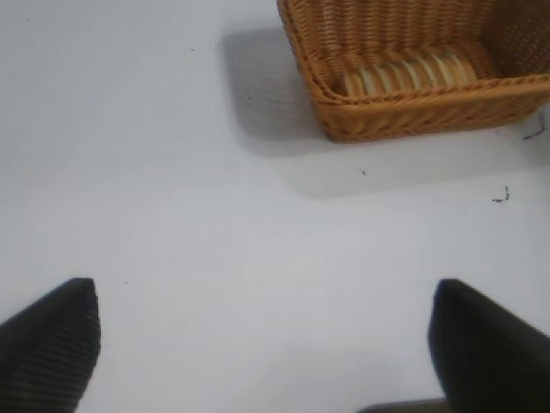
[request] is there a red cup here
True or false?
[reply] False
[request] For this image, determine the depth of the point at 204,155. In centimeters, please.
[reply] 42.9 centimetres
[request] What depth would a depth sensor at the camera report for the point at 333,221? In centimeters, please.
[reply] 39.3 centimetres
